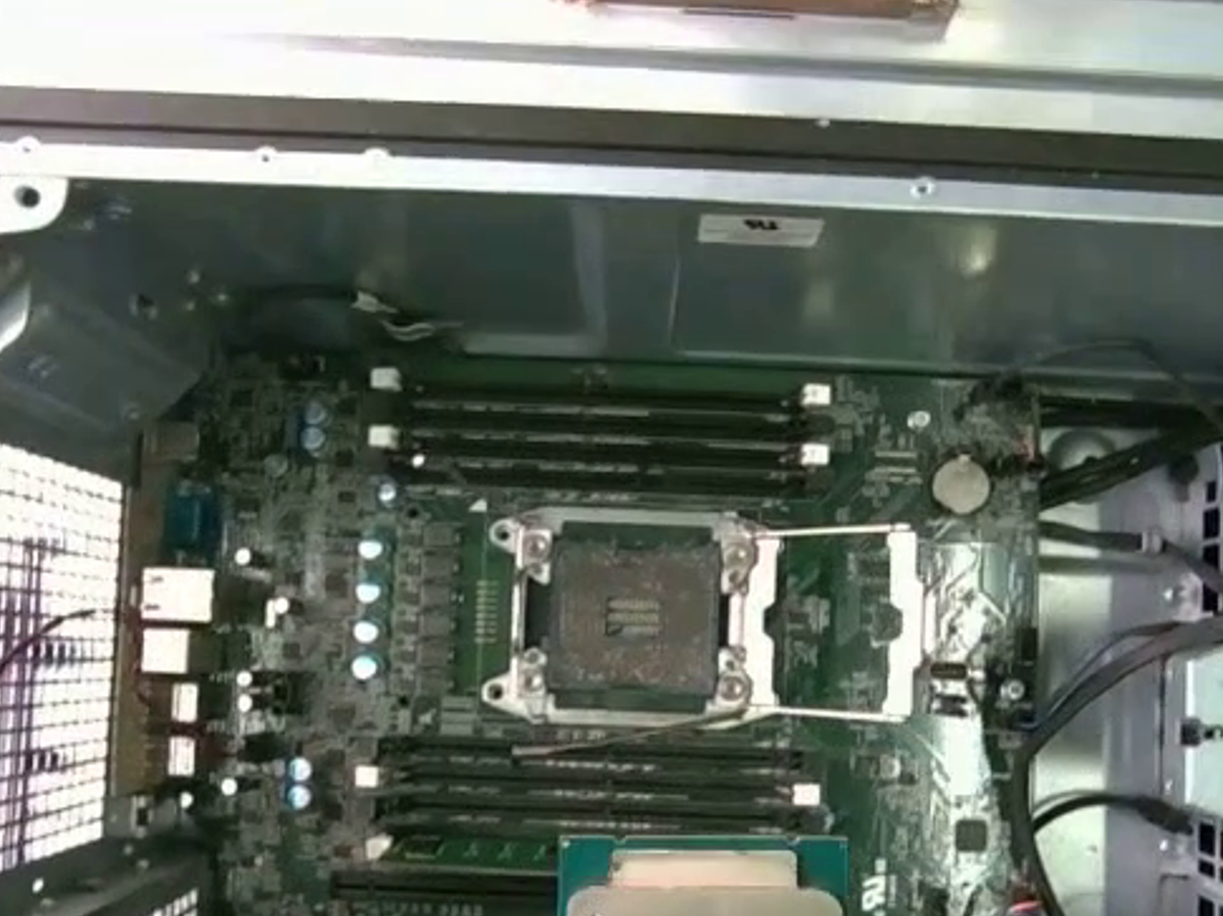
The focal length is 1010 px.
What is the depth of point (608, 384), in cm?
35.5
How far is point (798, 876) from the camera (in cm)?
15.9
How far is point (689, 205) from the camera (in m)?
0.213
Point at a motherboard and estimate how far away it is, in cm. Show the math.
Pixel: (556, 604)
Edge pixels: (191, 722), (1010, 709)
Span in the image = √((1010 - 191)² + (722 - 709)²) = 819 px
Physical span ≈ 28.3 cm
Distance from the camera = focal length · physical span / span in the image = 1010 · 28.3 / 819 = 34.9 cm
